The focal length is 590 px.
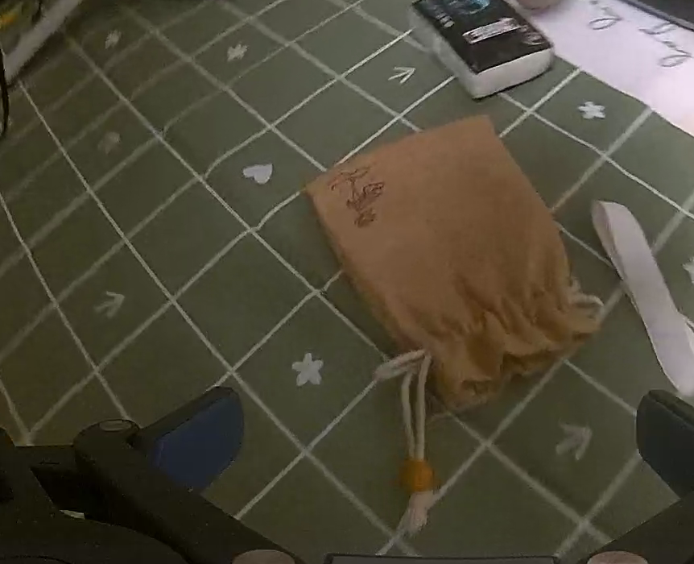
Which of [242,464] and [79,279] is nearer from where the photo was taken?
[242,464]

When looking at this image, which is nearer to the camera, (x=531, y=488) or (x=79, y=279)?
(x=531, y=488)

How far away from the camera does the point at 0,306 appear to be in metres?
0.289

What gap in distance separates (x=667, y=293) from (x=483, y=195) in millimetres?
92

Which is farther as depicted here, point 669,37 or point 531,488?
point 669,37

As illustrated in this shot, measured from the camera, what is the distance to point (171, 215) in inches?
11.71

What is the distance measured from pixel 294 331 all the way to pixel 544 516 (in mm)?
126

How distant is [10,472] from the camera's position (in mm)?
76

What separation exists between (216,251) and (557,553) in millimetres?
196

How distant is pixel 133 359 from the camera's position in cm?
26.2

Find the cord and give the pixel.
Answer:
(423, 425)

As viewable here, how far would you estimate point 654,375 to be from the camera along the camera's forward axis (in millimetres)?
219

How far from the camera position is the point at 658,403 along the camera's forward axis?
4.41 inches

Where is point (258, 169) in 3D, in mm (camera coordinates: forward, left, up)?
(302, 46, 56)

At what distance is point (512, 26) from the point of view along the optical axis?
29.3cm

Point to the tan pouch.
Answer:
[452, 253]

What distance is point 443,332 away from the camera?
0.229 metres

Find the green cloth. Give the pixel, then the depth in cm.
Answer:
(130, 188), 31.1 cm

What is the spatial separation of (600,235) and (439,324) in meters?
0.086

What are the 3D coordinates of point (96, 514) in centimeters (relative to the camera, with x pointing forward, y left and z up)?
(8.1, 3.9, -3.5)
